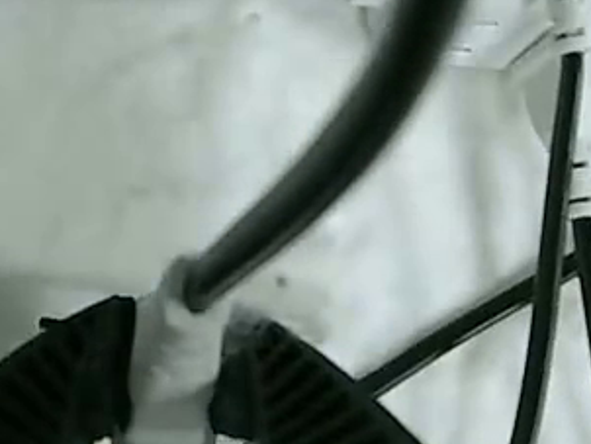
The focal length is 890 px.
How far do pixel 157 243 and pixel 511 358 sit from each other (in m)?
0.083

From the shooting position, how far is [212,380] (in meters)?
0.126

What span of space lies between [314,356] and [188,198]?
7.7cm

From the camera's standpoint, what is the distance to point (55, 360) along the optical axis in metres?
0.116

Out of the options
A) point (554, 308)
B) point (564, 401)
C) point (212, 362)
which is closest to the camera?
point (212, 362)

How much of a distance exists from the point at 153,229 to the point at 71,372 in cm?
7.5

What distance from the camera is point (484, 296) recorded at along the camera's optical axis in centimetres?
20.6

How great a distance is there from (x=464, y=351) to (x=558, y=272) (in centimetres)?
3.0

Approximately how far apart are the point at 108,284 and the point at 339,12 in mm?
87

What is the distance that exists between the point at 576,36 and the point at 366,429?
0.366 feet

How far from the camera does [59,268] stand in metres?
0.179

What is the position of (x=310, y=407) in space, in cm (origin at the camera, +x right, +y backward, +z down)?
(0.2, -11.2, 2.3)

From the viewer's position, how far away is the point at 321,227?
0.199 meters

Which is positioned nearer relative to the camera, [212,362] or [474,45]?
[212,362]

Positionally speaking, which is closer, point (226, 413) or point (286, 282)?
point (226, 413)

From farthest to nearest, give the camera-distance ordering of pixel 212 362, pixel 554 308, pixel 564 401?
1. pixel 564 401
2. pixel 554 308
3. pixel 212 362

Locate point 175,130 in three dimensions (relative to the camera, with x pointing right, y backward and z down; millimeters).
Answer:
(-26, -194, -20)

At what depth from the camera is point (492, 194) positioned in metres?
0.212

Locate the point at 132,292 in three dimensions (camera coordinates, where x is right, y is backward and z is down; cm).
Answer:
(-3.4, -18.2, 1.5)

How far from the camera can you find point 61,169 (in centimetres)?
18.4

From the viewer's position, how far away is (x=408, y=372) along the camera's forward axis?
194 millimetres

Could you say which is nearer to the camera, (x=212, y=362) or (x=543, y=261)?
(x=212, y=362)

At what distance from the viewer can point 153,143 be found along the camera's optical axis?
0.192 metres
